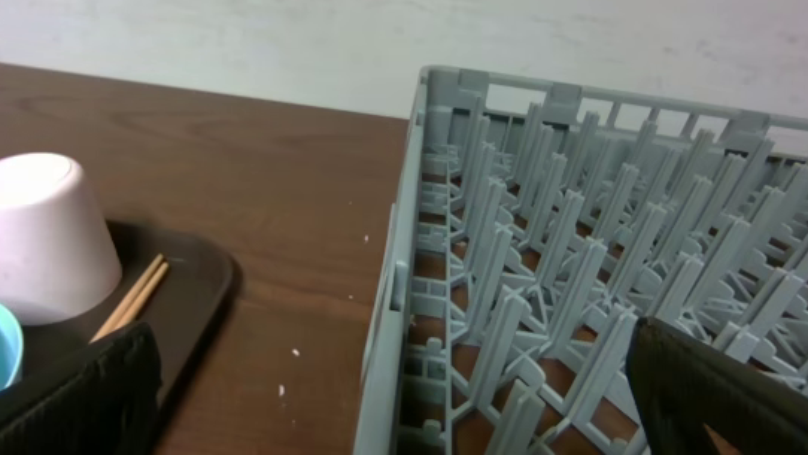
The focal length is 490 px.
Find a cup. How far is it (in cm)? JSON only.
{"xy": [46, 255], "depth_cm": 26.9}
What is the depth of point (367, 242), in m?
0.39
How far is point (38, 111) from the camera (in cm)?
52.7
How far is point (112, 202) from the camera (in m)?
0.40
